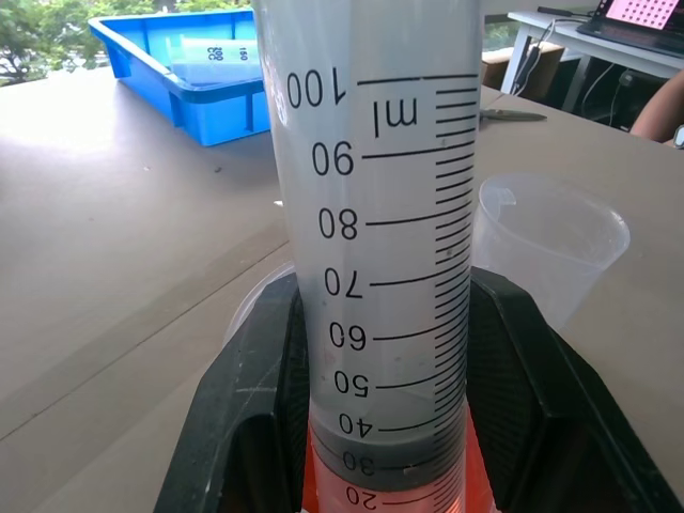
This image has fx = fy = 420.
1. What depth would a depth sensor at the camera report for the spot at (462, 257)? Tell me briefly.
Roughly 3in.
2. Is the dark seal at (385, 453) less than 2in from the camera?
No
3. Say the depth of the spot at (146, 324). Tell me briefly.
I'd estimate 9in.
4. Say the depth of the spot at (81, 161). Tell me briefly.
Roughly 13in.
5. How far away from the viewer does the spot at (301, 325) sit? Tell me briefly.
That's 3in.
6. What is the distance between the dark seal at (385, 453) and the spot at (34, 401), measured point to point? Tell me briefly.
About 7in.
